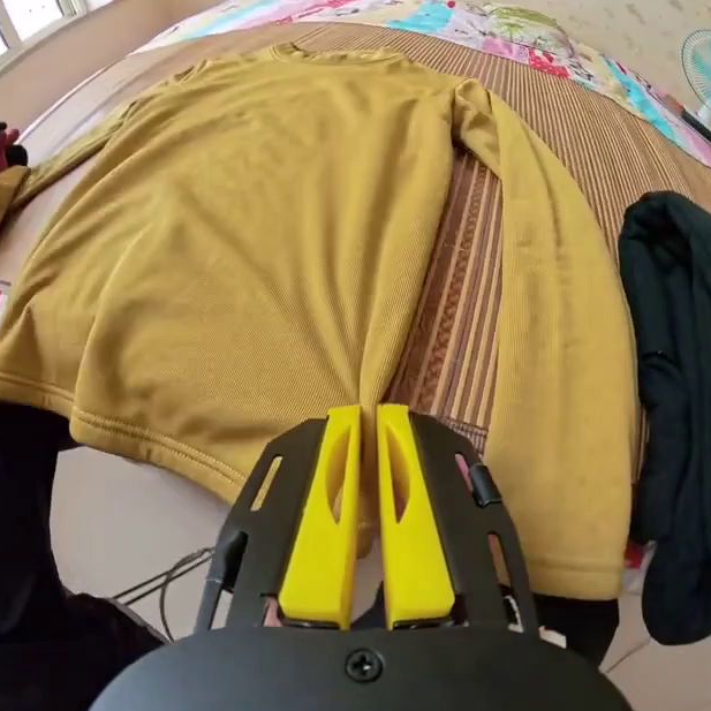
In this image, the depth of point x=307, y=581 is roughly 2 in.
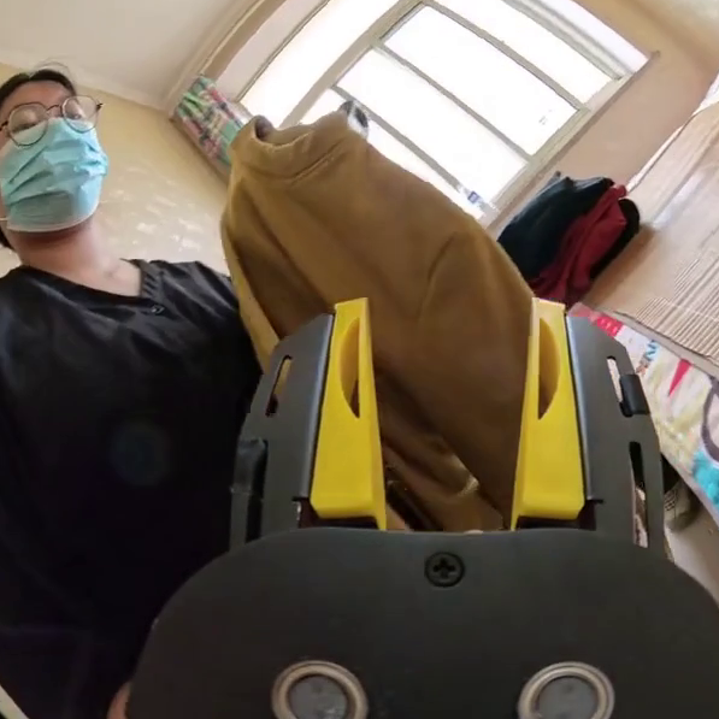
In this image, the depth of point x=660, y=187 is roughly 23 in.
